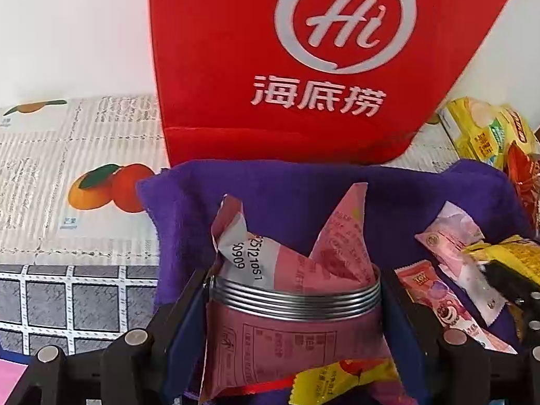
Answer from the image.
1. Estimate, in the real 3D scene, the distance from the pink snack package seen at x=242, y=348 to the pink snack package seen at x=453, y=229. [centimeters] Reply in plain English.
My estimate is 24.0 centimetres.
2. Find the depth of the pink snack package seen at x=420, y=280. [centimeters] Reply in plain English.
Around 24.0 centimetres.
